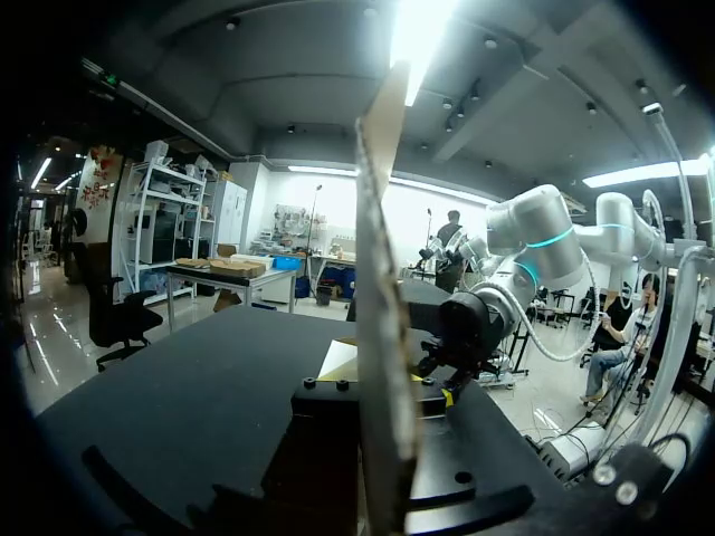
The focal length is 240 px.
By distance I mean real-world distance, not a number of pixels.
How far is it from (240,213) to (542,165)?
19.417ft

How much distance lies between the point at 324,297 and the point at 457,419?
3.516 m

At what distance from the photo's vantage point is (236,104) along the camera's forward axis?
259.2 centimetres

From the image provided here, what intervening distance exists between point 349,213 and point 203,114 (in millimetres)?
3384

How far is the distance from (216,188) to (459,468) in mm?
4045

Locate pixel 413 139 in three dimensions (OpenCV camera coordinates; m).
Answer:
(0.881, -2.629, 3.890)

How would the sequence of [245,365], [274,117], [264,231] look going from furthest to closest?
1. [264,231]
2. [274,117]
3. [245,365]

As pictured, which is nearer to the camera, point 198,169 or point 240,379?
point 240,379

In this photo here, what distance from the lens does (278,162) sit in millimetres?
4113

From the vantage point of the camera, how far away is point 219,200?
2999 millimetres

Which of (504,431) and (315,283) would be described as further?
(315,283)

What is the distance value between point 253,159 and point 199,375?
183.96 inches

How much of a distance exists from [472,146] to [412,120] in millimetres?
1282

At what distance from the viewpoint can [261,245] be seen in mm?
4210

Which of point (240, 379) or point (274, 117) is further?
point (274, 117)

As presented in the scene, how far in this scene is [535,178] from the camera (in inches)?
156.24

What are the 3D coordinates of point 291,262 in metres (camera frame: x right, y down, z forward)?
(-0.667, -0.115, 1.968)

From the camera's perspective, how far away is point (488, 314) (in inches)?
11.67

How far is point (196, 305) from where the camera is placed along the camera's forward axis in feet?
8.215

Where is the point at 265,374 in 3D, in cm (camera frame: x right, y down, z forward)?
(-18.6, 17.9, 37.2)

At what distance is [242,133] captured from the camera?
125.23 inches

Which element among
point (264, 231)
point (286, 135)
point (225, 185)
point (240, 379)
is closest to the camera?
point (240, 379)

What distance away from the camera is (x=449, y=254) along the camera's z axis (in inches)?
58.36
